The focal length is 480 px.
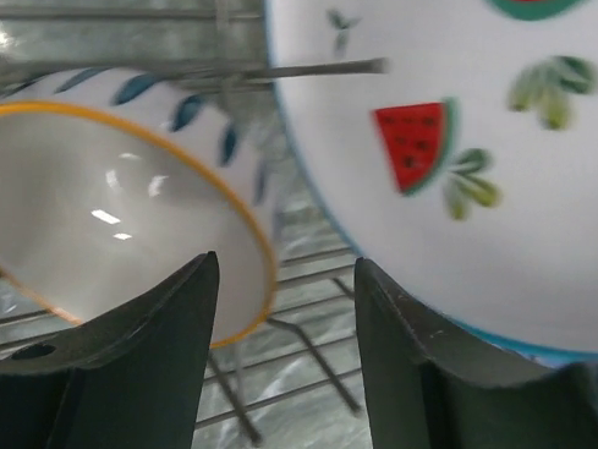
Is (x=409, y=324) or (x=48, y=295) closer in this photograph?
(x=409, y=324)

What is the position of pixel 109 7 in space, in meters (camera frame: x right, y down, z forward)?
(-0.081, -0.092, 0.200)

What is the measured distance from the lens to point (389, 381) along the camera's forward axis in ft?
0.288

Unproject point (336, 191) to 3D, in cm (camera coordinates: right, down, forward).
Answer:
(1.4, -1.2, 17.9)

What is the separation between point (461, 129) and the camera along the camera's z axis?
14.2cm

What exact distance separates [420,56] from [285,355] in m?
0.211

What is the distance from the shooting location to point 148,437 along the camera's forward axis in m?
0.089

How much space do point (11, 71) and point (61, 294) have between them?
0.093 meters

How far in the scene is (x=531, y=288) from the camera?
0.125 meters

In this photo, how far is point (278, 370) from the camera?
1.006ft

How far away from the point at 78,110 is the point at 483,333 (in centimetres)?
12.1

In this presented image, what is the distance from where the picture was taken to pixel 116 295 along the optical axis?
0.684ft

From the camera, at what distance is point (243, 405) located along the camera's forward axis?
0.304m

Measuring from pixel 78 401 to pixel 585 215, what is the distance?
0.376ft

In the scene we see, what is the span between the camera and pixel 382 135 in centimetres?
16.9

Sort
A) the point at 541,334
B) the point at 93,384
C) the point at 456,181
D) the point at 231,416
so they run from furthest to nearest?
the point at 231,416 → the point at 456,181 → the point at 541,334 → the point at 93,384

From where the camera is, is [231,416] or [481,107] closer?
[481,107]

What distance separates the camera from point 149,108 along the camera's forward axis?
127mm

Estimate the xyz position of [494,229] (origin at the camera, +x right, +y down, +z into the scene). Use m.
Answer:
(0.056, 0.001, 0.136)

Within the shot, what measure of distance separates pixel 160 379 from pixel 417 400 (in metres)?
0.053

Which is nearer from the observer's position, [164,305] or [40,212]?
[164,305]

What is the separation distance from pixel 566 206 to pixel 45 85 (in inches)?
5.57

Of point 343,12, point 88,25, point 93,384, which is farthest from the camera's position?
point 88,25
